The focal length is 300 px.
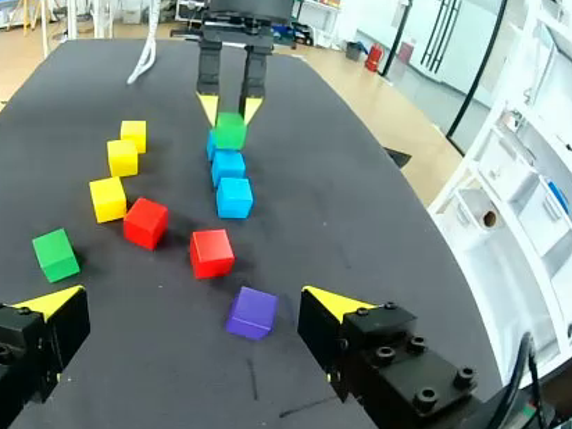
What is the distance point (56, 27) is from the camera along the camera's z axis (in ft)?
7.87

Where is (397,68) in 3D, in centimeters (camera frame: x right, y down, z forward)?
(189.2, -215.4, 397.2)

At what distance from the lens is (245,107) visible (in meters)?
0.30

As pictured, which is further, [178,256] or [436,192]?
[436,192]

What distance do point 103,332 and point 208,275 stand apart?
0.10 m

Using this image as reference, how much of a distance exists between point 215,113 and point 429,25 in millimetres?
4451

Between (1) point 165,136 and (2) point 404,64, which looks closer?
(1) point 165,136

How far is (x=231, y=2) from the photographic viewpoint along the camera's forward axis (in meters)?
0.19

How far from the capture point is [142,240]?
0.771ft

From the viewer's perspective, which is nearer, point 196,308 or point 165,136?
point 196,308

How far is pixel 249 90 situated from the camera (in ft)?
0.96

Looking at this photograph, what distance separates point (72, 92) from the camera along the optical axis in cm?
35.9

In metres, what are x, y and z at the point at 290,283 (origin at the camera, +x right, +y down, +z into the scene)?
(0.006, 0.065, 0.274)

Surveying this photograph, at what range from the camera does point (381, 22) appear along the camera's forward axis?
391.8 cm

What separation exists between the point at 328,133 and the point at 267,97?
136mm

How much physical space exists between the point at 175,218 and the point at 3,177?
8.60 inches

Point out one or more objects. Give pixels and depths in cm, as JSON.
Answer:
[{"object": "purple cube", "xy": [251, 310], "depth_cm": 21.0}]

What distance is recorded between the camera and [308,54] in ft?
12.05
